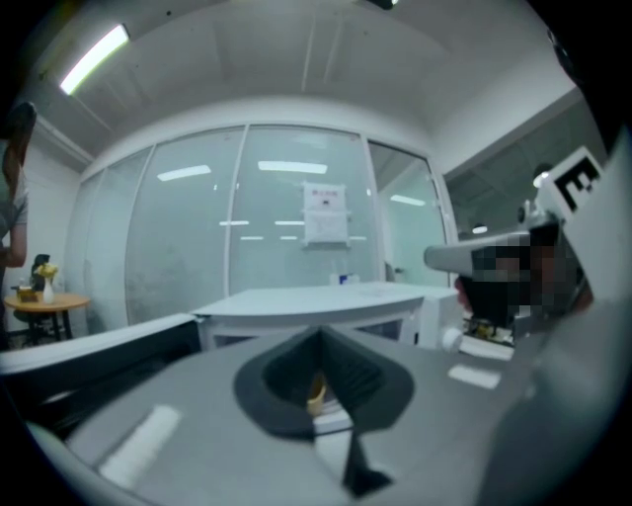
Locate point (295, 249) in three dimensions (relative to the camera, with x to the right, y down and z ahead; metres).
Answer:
(-0.148, -0.026, 0.993)

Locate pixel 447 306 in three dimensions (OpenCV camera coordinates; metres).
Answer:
(0.208, 0.086, 0.185)

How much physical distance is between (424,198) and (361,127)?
3.442 ft

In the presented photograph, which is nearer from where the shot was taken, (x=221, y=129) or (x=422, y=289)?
(x=422, y=289)

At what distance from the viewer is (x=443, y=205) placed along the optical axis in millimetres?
1292

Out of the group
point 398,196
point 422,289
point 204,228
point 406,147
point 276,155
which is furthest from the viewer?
point 398,196

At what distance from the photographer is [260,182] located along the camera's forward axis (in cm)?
100.0

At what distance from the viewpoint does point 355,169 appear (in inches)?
45.19

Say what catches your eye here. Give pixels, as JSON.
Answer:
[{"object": "yellowish container", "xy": [316, 394]}]

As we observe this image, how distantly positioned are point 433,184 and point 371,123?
0.973m

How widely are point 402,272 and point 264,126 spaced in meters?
2.312

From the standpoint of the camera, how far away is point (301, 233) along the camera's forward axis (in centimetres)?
101.0

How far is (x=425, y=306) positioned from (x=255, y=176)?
48.06 inches

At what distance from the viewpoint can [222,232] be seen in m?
0.918

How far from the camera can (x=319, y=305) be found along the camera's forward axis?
21.0 cm

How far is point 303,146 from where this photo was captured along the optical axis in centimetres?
109.5

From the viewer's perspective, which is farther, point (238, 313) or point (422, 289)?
point (422, 289)

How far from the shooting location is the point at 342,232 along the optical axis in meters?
1.057
